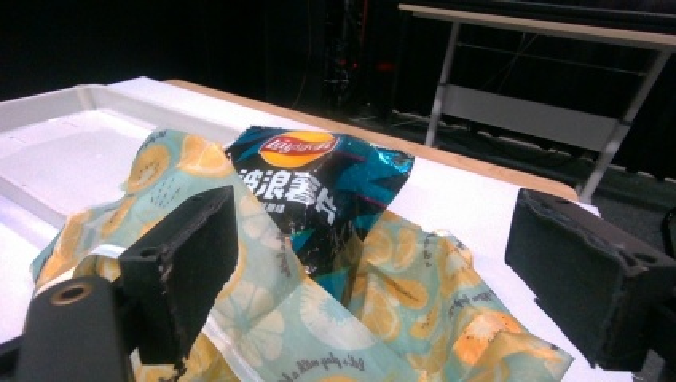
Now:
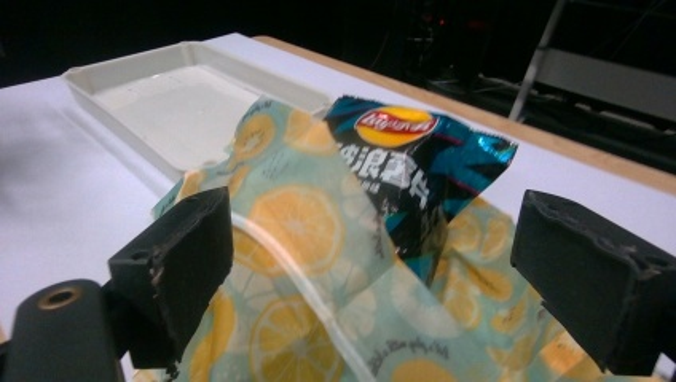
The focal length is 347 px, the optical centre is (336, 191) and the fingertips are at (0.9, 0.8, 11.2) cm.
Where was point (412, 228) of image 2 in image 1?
[320, 245]
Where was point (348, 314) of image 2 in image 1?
[252, 339]
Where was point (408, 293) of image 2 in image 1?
[319, 309]
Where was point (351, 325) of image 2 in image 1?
[255, 350]
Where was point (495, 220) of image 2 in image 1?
[404, 230]
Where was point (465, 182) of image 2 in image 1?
[373, 196]
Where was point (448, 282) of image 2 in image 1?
[367, 297]
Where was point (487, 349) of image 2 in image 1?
[407, 357]
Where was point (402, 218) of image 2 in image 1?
[309, 236]
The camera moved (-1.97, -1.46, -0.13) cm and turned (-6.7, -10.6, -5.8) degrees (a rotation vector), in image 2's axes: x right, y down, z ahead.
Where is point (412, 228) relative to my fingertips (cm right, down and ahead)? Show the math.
In image 1: (320, 245)
Lens distortion: small
Without the rotation = (320, 245) rotated by (6.7, 10.6, 5.8) degrees = (381, 206)
Shift in x = 381 - 412 = -31 px
Pixels from centre = 381 - 336 = 45 px
Depth = (focal length * move right - pixels from centre * move ahead) / shift = (347 * (-1.97) - 45 * (-0.13)) / (-31) = (-683.59 - (-5.85)) / (-31) = -677.74 / (-31) = 21.9 cm
Right of the camera = (x - centre x) * depth / focal length = (412 - 336) * 21.9 / 347 = 4.8 cm
Down from the camera = (y - centre y) * depth / focal length = (228 - 191) * 21.9 / 347 = 2.3 cm
From the fingertips = (right, down, depth) - fingertips = (4.8, 2.3, 21.9) - (0.9, 0.8, 11.2) = (3.9, 1.5, 10.7) cm
Between the fingers? no
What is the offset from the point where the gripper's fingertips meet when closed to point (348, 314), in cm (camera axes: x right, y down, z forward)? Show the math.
In image 1: (252, 339)
Lens distortion: small
Without the rotation = (252, 339) rotated by (6.7, 10.6, 5.8) degrees = (308, 284)
Shift in x = 308 - 348 = -40 px
Pixels from centre = 308 - 336 = -28 px
Depth = (focal length * move right - pixels from centre * move ahead) / shift = (347 * (-1.97) - (-28) * (-0.13)) / (-40) = (-683.59 - 3.64) / (-40) = -687.23 / (-40) = 17.2 cm
Right of the camera = (x - centre x) * depth / focal length = (348 - 336) * 17.2 / 347 = 0.6 cm
Down from the camera = (y - centre y) * depth / focal length = (314 - 191) * 17.2 / 347 = 6.1 cm
From the fingertips = (right, down, depth) - fingertips = (0.6, 6.1, 17.2) - (0.9, 0.8, 11.2) = (-0.3, 5.3, 6.0) cm
Between the fingers? no
